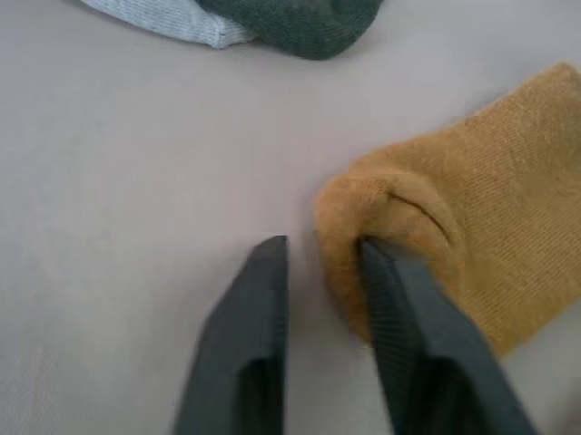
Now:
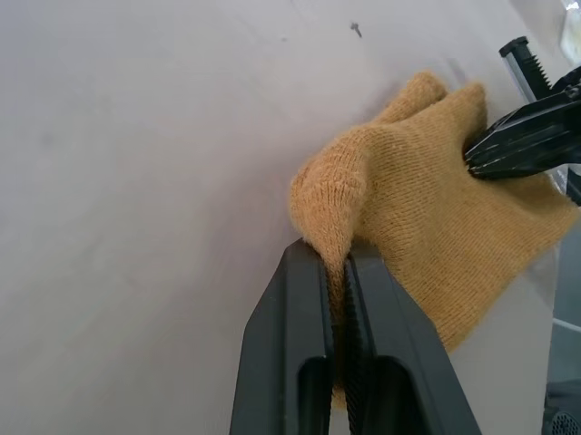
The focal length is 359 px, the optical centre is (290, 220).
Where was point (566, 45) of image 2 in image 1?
out of view
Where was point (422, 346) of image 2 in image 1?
on the gripper
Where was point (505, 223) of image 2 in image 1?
out of view
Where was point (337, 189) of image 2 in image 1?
moved
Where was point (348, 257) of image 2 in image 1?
on the gripper
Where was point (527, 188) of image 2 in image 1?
out of view
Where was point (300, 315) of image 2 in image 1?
on the gripper
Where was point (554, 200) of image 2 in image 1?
out of view
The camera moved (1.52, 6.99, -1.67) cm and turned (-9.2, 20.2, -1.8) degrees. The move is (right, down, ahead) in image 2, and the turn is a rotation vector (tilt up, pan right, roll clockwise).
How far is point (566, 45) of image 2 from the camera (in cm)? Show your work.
Same point in image 1: out of view, so can't triangulate
Estimated depth ≈ 40.3 cm
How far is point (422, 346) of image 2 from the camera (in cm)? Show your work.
Same point in image 1: it moves with the camera, so can't triangulate
Estimated depth ≈ 6.2 cm
